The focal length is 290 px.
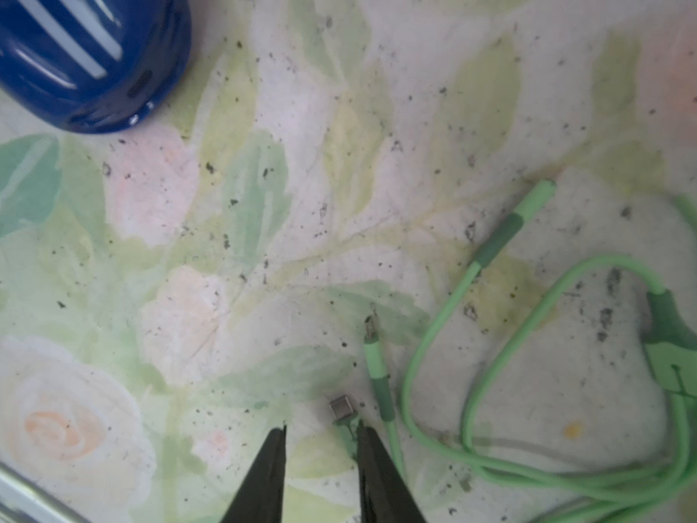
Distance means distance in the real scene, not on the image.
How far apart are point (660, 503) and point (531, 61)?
0.173 metres

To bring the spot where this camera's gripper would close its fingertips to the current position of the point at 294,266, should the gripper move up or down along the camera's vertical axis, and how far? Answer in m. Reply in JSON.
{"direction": "up", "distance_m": 0.052}

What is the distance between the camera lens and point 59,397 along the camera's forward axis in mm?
102

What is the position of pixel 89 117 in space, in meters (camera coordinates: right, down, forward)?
(-0.071, -0.037, 0.075)

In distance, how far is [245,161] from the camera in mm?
98

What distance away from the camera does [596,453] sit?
0.128 meters

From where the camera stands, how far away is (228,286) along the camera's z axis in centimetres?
10.3

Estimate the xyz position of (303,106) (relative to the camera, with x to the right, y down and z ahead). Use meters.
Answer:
(-0.015, -0.047, 0.098)

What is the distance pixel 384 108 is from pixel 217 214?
0.216ft

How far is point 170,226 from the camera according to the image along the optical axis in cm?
9.8

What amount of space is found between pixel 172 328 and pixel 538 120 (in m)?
0.147

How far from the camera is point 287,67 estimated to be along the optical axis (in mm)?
95

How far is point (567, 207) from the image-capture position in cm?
11.3

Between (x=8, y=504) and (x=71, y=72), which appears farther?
(x=8, y=504)

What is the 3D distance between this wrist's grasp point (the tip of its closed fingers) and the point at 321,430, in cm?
2.4

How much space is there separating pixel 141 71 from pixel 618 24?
0.147m

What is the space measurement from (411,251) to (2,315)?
15.2cm

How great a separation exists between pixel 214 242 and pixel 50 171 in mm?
59

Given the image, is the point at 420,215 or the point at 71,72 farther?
the point at 420,215

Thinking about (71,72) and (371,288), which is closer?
(71,72)

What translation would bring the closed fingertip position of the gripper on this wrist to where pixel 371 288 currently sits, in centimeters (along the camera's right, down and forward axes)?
(1.6, -4.5, 1.6)

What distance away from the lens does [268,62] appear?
0.310 ft

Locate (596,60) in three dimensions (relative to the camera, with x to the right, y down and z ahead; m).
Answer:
(0.081, -0.062, 0.107)

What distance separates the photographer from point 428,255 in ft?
0.357

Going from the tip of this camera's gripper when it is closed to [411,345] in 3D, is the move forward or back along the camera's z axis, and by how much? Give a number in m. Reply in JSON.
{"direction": "forward", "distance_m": 0.021}
